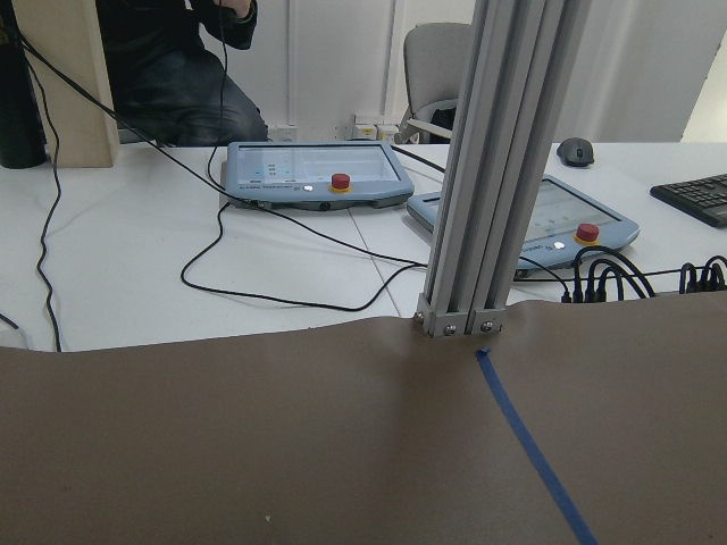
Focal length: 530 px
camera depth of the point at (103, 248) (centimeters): 69.8
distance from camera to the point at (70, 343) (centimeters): 54.9
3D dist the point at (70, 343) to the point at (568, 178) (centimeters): 87.4
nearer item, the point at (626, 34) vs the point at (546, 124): point at (546, 124)
